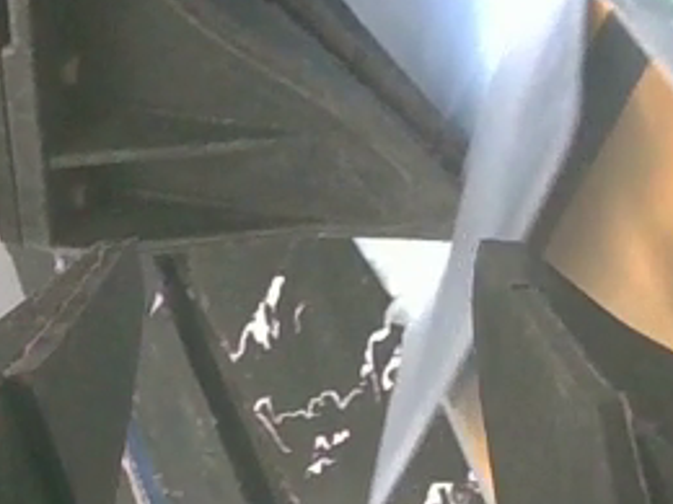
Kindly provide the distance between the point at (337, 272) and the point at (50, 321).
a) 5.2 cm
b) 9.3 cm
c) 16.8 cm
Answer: c
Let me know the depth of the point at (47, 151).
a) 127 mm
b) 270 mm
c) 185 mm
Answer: c
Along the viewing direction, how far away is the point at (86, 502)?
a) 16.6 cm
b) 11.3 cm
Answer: b
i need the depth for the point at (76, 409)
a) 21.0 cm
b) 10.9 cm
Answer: b
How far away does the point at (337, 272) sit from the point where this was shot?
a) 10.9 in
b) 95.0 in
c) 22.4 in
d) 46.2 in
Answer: a
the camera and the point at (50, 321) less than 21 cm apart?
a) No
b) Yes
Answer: b
